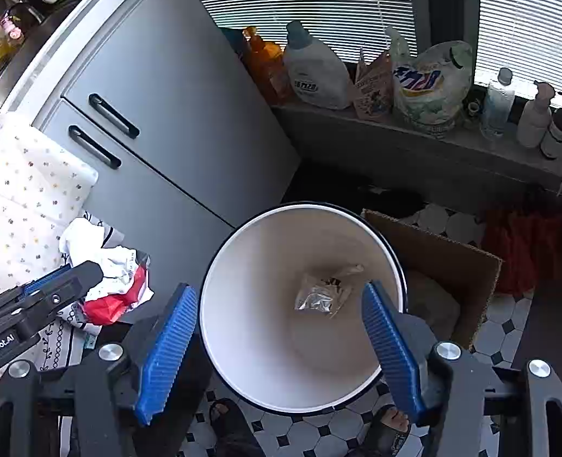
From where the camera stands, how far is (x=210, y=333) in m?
0.389

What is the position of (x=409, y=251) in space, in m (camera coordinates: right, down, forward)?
(0.283, 0.054, 0.698)

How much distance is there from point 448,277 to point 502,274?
0.183 m

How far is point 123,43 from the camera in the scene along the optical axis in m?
0.452

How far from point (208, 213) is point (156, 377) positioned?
0.749 meters

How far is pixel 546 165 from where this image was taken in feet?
1.848

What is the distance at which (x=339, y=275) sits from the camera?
21.68 inches

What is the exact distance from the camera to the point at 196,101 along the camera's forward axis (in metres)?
0.645

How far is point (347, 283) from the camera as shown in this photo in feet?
1.768

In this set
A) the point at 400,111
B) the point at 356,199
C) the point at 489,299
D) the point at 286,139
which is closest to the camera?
the point at 489,299

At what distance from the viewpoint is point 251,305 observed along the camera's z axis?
48.6cm

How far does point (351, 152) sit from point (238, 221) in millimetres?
379

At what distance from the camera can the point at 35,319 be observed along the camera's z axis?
5.48 inches

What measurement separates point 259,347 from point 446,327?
0.521 metres

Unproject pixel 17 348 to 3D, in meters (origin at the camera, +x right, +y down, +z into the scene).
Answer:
(-0.129, 0.063, 0.119)

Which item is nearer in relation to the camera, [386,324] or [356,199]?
[386,324]

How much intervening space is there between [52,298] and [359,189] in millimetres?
1027

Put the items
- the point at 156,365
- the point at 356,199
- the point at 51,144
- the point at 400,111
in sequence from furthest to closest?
1. the point at 356,199
2. the point at 400,111
3. the point at 51,144
4. the point at 156,365

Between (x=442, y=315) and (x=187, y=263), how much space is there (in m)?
0.646

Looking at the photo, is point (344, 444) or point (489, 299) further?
point (344, 444)

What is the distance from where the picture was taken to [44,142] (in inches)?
14.81

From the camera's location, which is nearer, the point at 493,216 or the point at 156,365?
the point at 156,365

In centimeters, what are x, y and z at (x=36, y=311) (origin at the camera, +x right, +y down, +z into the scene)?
(-13.2, 4.8, 14.3)
